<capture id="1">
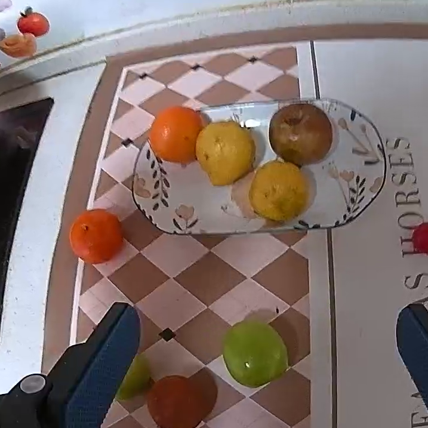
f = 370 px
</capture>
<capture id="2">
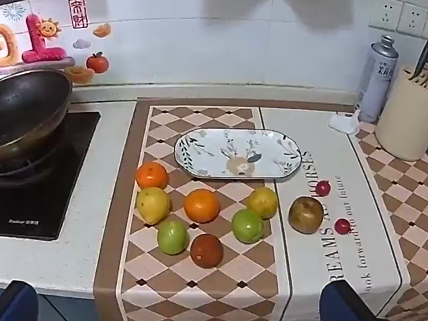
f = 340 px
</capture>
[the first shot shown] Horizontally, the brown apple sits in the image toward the right.
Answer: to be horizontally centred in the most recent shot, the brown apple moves left.
